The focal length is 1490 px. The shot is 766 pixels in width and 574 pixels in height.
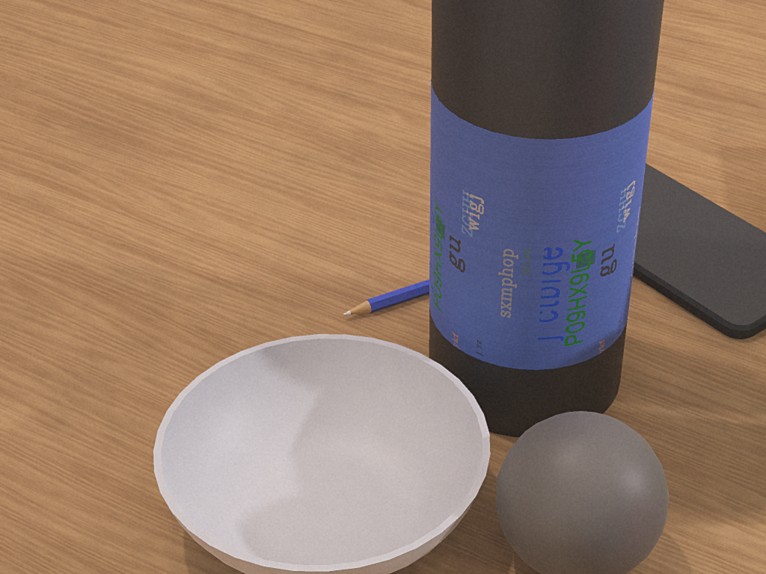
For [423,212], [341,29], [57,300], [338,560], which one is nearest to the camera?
[338,560]

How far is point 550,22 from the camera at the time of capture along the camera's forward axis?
52.6 centimetres

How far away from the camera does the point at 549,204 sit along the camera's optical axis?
575 mm

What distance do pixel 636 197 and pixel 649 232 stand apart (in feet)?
0.520

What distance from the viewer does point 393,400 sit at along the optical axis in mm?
642

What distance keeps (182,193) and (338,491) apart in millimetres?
243

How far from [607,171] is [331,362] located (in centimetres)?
15.3

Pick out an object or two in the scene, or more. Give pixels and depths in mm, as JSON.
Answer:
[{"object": "ball", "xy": [582, 495], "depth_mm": 546}]

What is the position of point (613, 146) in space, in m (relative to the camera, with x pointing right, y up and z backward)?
(0.088, 0.054, -0.567)

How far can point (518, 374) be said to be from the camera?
630 millimetres

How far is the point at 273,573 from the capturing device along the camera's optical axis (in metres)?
0.548

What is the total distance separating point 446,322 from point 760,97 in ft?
1.082

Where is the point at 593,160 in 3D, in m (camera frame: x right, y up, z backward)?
(0.080, 0.048, -0.566)

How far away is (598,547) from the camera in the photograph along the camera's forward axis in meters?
0.549

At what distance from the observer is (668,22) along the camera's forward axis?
3.107ft

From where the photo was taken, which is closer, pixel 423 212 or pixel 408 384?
pixel 408 384

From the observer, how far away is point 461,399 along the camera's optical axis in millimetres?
616

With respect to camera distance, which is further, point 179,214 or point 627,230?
point 179,214
